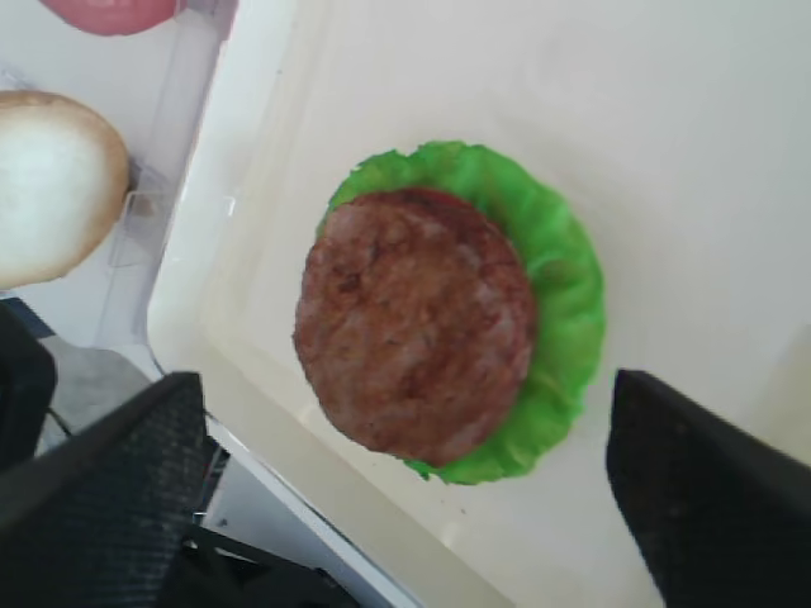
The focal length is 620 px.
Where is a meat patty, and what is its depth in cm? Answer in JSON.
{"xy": [415, 335], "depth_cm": 18.4}
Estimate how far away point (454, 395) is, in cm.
18.3
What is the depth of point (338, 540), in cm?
26.9
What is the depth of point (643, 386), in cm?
10.9
